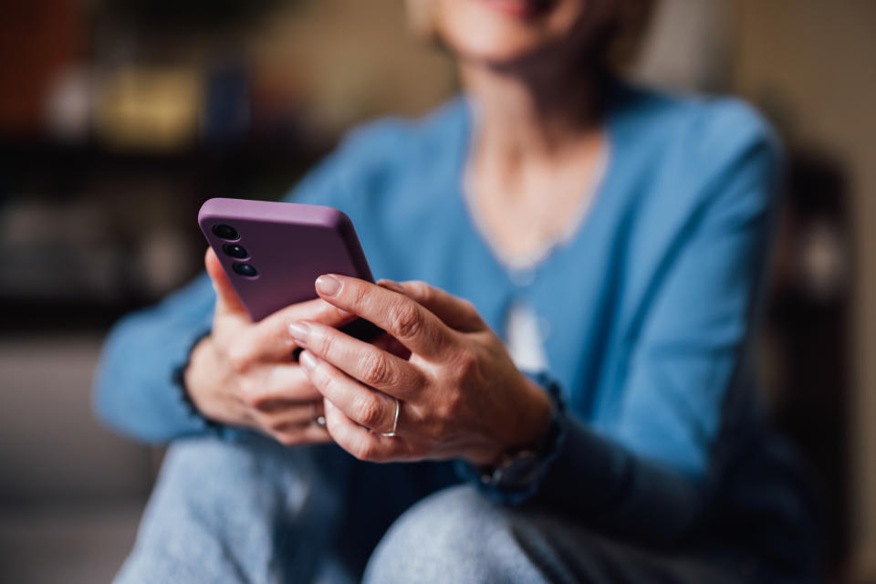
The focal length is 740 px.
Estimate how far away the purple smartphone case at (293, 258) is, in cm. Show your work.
Endpoints: (199, 211), (372, 281)
Actual span ≈ 11.0 cm
Span in pixels = √((372 - 199)² + (281 - 211)²) = 187 px
Distance from the camera = focal length · actual span / span in pixels = 740 · 11.0 / 187 = 43.5 cm
